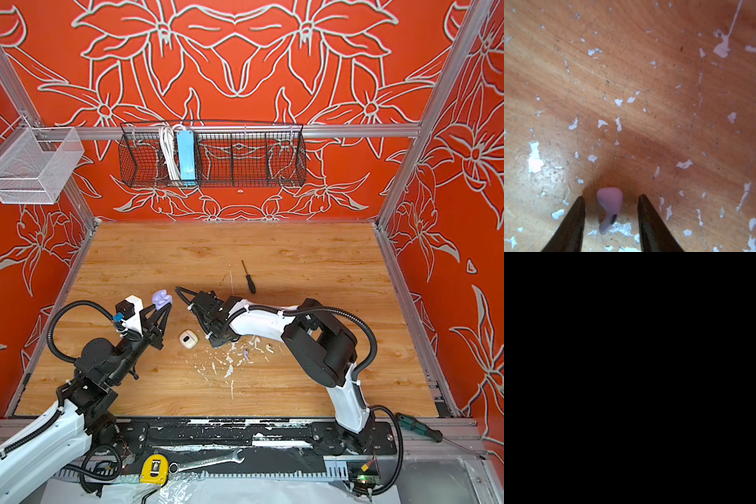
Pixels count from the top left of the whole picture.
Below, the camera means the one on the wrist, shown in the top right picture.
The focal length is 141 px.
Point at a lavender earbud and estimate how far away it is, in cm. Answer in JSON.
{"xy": [610, 204], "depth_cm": 9.6}
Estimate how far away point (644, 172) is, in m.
0.098
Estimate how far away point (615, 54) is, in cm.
8.9
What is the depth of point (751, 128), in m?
0.100
